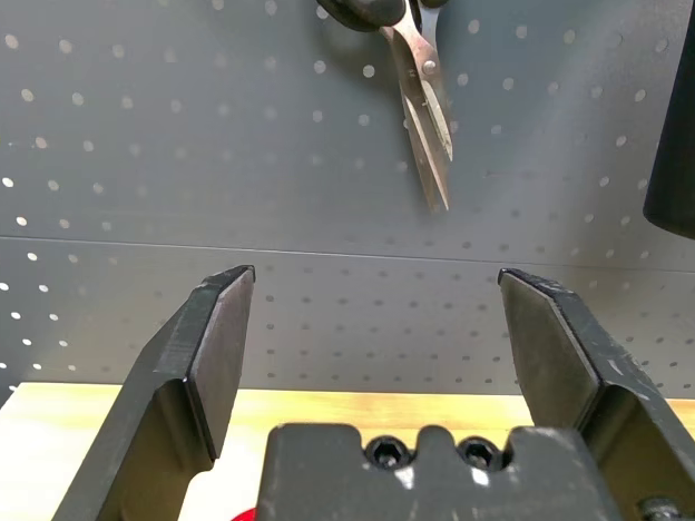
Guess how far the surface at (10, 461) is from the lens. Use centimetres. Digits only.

26.8

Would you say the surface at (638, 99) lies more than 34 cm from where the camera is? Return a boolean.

false

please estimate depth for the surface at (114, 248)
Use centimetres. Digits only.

25.9

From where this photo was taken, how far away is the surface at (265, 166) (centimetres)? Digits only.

23.7

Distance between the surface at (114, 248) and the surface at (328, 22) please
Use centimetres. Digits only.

17.6

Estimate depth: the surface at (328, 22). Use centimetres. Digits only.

20.1

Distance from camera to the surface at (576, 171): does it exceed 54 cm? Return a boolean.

false

